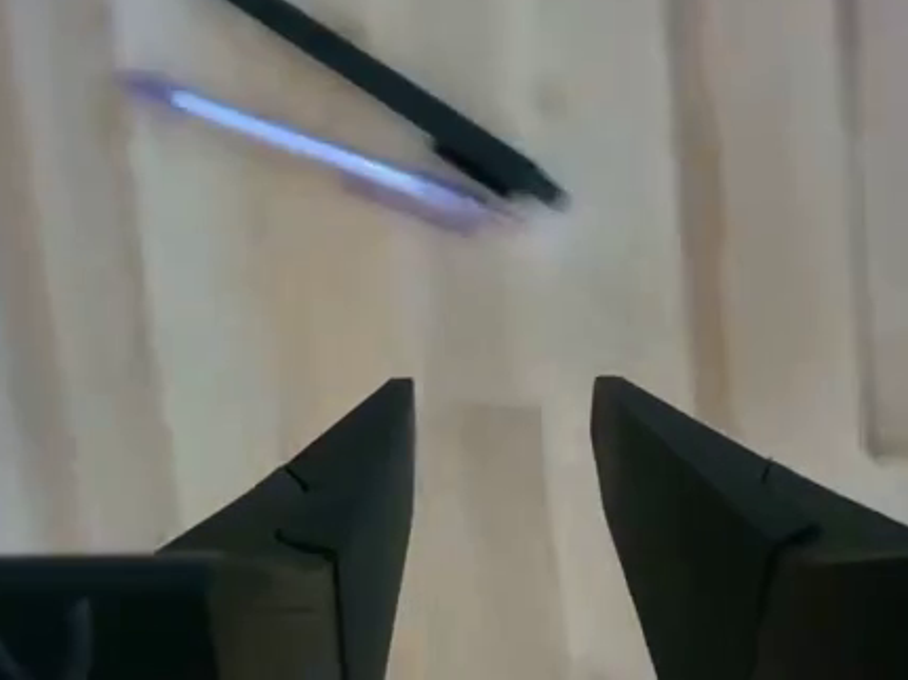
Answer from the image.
Is the target, the black pen near (373, 78), left or right of where the fingers are?
Answer:
left
what's the forward distance to the black pen near (373, 78) from the fingertips along the gripper's axis
Answer:
0.125 metres
Vertical offset of the black pen near (373, 78) w.r.t. gripper axis, tool frame.
Answer:
0.046 metres up
